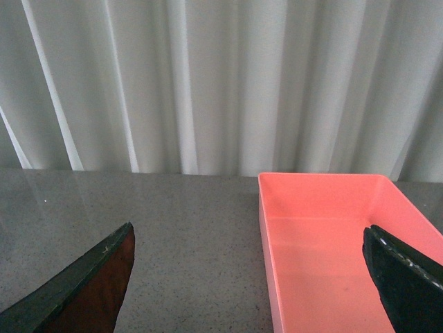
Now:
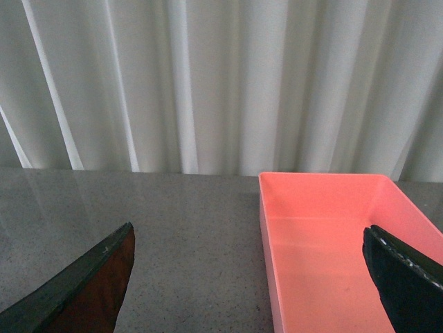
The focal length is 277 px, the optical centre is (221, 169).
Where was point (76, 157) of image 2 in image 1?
[76, 158]
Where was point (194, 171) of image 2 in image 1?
[193, 172]
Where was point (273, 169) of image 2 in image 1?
[272, 169]
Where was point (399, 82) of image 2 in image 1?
[397, 83]
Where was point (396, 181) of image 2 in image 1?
[395, 181]
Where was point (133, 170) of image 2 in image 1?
[133, 170]
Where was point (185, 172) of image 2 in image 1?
[184, 172]
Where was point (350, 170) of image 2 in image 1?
[349, 170]
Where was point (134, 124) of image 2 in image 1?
[134, 125]
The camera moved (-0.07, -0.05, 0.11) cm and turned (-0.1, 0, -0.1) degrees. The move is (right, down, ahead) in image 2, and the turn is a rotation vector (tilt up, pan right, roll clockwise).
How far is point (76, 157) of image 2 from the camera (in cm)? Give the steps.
Same point in image 1: (76, 158)
Lens distortion: small
Without the rotation = (76, 158) rotated by (0.1, 0, 0.1) degrees = (76, 157)
Disparity in x = 76 − 76 = 0 px, too small to triangulate
Depth by eye ≈ 72.9 cm
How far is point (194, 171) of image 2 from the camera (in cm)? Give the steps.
Same point in image 1: (193, 172)
Lens distortion: small
Without the rotation = (193, 172) rotated by (0.1, 0, 0.1) degrees = (193, 171)
Disparity in x = 193 − 194 = -1 px, too small to triangulate
Depth by eye ≈ 73.9 cm
